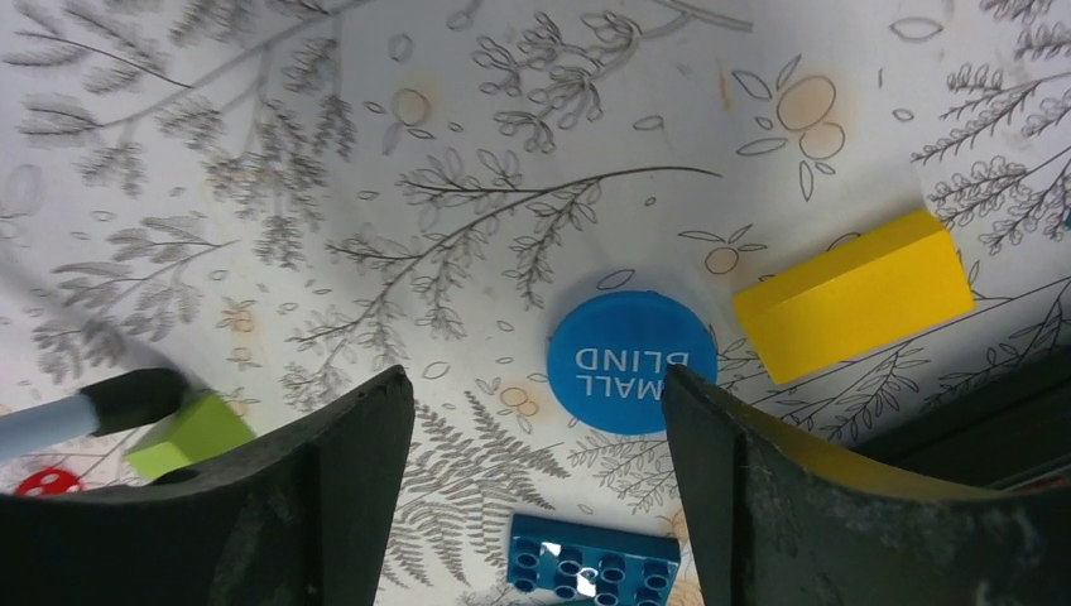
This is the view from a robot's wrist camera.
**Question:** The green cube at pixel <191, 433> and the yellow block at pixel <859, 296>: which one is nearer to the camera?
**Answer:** the yellow block

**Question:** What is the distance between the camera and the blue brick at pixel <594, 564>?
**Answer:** about 205 mm

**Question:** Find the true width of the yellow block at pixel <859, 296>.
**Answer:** about 28 mm

